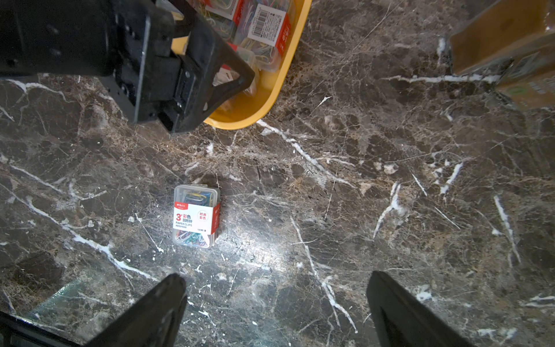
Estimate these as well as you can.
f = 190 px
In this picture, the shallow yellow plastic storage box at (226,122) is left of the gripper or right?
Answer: left
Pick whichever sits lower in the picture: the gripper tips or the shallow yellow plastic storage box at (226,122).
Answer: the gripper tips
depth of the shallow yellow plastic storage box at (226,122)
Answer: 17.8 cm
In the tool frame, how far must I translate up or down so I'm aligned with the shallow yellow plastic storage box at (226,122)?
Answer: up by 4.7 cm
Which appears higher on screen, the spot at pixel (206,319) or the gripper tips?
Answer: the gripper tips
